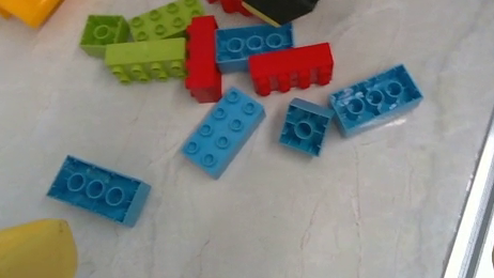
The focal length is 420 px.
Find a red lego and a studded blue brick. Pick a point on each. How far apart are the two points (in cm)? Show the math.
Red lego: pixel (304, 65), depth ≈ 31.6 cm
Studded blue brick: pixel (385, 96), depth ≈ 31.6 cm
Offset across the image ≈ 6.5 cm
Depth offset = 31.6 − 31.6 = 0.0 cm
Straight-line distance = √(offset across the image² + depth offset²) = √(6.5² + 0.0²) = 6.5 cm
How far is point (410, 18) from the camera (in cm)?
36.4
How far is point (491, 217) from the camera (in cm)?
29.3
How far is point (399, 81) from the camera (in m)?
0.327
